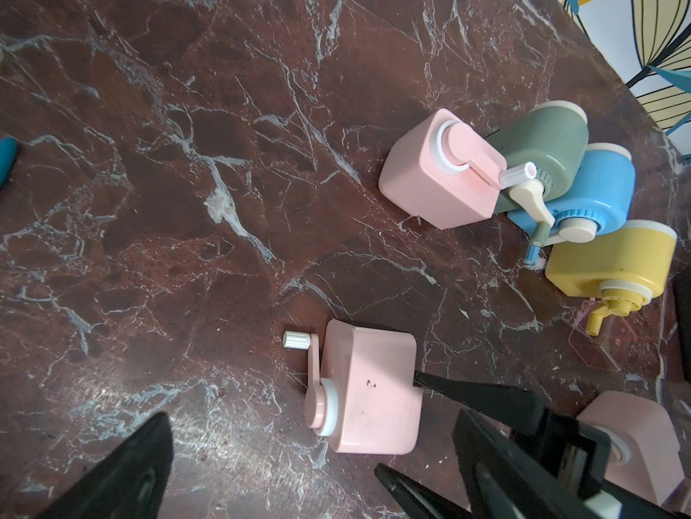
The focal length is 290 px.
Query: How far do I need to slide sideways to line up with the white cap at (578,229)?
Result: 23.7 centimeters right
Query: Robot, how far forward along the approach axis is the white cap at (578,229) from your fingertips?
Result: 18.0 centimeters
